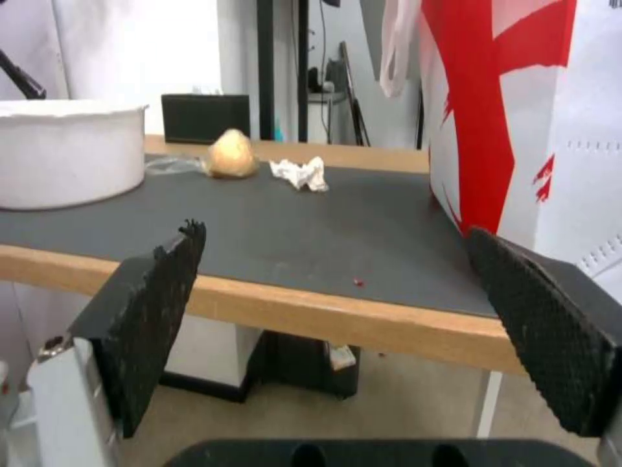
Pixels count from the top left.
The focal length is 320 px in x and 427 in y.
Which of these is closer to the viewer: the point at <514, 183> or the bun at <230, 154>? the point at <514, 183>
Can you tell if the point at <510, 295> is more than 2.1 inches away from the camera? yes
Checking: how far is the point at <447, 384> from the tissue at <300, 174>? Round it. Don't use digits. forty-seven inches
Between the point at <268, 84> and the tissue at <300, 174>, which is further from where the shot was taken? the point at <268, 84>
